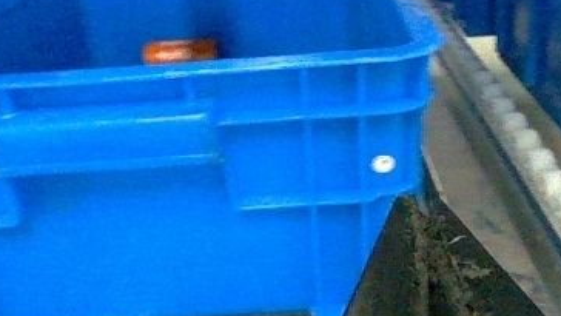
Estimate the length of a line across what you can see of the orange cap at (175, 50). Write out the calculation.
Real size ≈ 8.2 cm
Edge pixels: (143, 54), (218, 47)
Apparent size = √((218 − 143)² + (54 − 47)²) = 75 px
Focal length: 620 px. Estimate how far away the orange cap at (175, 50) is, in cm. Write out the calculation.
Distance = focal length × real size ÷ apparent size = 620 × 8.2 ÷ 75 = 67.8 cm
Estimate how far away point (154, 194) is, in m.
0.30
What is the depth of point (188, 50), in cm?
66.2
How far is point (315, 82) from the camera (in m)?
0.28
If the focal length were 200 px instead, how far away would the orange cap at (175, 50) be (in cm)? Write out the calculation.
Distance = focal length × real size ÷ apparent size = 200 × 8.2 ÷ 75 = 21.9 cm
